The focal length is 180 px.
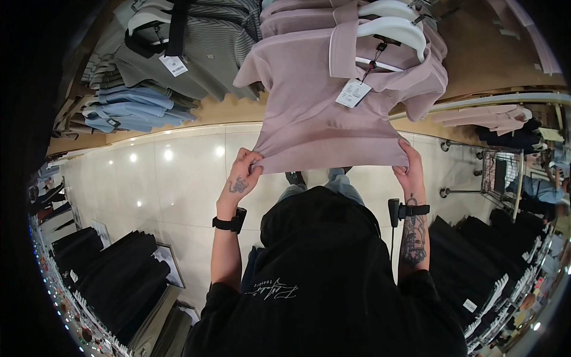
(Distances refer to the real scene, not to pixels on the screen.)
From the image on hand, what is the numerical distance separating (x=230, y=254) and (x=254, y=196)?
0.993 metres

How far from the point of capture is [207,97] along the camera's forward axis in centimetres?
112.2

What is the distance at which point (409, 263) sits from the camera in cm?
37.1

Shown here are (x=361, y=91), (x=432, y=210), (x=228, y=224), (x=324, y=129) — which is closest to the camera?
(x=361, y=91)

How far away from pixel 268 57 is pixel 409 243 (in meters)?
0.512

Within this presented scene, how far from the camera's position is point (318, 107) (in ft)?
1.741

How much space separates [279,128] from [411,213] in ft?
1.541

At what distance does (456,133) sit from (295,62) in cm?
191.4

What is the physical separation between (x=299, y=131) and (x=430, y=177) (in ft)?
5.470

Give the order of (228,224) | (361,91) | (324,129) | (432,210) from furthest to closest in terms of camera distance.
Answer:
(432,210)
(324,129)
(228,224)
(361,91)

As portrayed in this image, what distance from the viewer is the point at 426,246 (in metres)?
0.359

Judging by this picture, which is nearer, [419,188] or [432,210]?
[419,188]

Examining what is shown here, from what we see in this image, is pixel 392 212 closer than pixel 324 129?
Yes

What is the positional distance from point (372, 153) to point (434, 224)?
193.0 cm

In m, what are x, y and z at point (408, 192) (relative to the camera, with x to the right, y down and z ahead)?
(0.261, 0.018, 0.414)

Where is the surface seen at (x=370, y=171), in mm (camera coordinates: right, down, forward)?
(520, -107, 1407)

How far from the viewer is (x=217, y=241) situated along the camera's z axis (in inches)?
14.70

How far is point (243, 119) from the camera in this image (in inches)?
52.87

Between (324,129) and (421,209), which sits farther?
(324,129)

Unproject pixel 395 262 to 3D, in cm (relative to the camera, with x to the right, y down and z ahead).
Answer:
(24.5, 21.4, 42.6)

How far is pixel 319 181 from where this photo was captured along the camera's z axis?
1430 mm

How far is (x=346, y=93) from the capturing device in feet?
1.222

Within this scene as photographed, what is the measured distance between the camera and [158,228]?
54.81 inches
